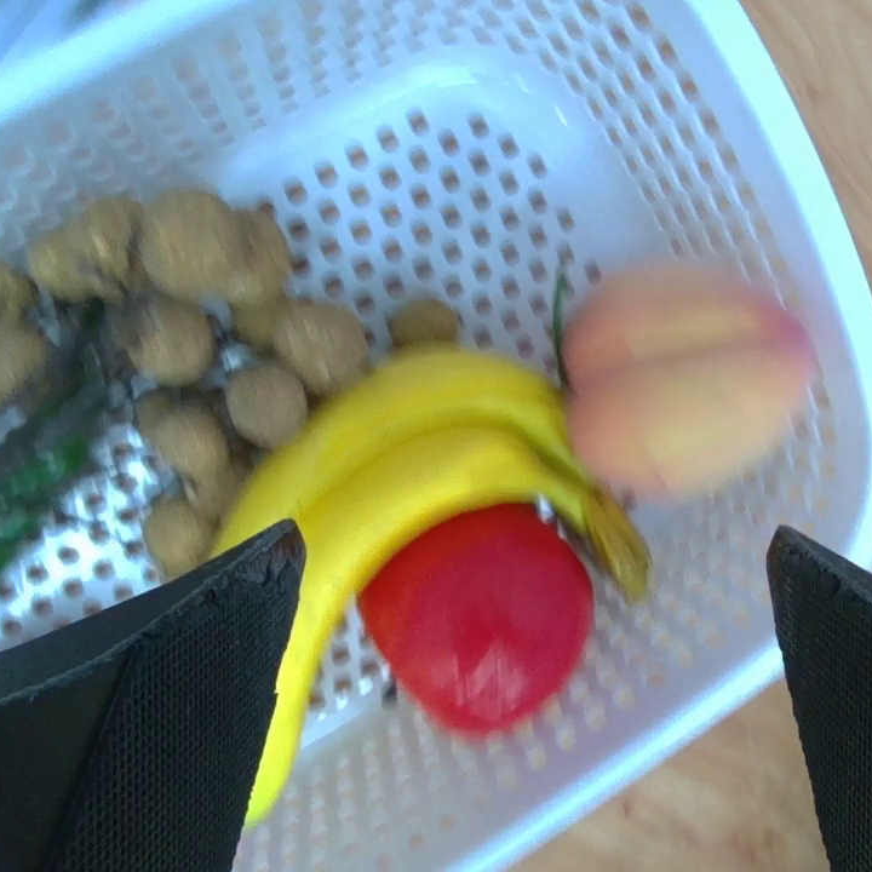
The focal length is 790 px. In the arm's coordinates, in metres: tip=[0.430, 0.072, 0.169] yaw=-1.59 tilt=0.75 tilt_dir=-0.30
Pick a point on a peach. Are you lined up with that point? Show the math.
Peach: at (676, 307)
Going straight down, the gripper lands at: (462, 463)
Offset right in the image ≈ 0.065 m
Offset up in the image ≈ 0.046 m
Image right, in the arm's axes = (cos(yaw), sin(yaw)) = (cos(-1.59), sin(-1.59)) = (-0.019, -1.000)
Image up, in the arm's axes = (-sin(yaw), cos(yaw)) = (1.000, -0.019)
Move = offset right × image right + offset up × image up = 0.065 × (-0.019, -1.000) + 0.046 × (1.000, -0.019) = (0.045, -0.066) m
Goal = tip + move = (0.430, 0.072) + (0.045, -0.066) = (0.475, 0.006) m
Length of the move = √(0.045² + (-0.066)²) = 0.080 m
Lined up (within 0.02 m)? 0.080 ≥ 0.02, so no
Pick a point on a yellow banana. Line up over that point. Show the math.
Yellow banana: at (439, 385)
Going straight down, the gripper lands at: (462, 463)
Offset right in the image ≈ -0.005 m
Offset up in the image ≈ 0.022 m
Image right, in the arm's axes = (cos(yaw), sin(yaw)) = (cos(-1.59), sin(-1.59)) = (-0.019, -1.000)
Image up, in the arm's axes = (-sin(yaw), cos(yaw)) = (1.000, -0.019)
Move = offset right × image right + offset up × image up = -0.005 × (-0.019, -1.000) + 0.022 × (1.000, -0.019) = (0.022, 0.005) m
Goal = tip + move = (0.430, 0.072) + (0.022, 0.005) = (0.452, 0.077) m
Length of the move = √(0.022² + 0.005²) = 0.023 m
Lined up before moving (within 0.02 m)? 0.023 ≥ 0.02, so no
